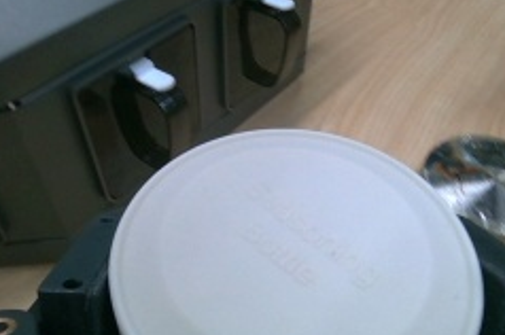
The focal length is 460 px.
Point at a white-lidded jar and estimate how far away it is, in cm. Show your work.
Pixel: (293, 268)
Opposite edges: (113, 296), (480, 296)
Size in pixels = 480 - 113 = 367 px
True size ≈ 5.9 cm
Depth = focal length * true size / size in pixels = 460 * 5.9 / 367 = 7.4 cm
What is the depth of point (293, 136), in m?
0.10
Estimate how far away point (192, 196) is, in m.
0.09
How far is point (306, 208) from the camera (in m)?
0.09
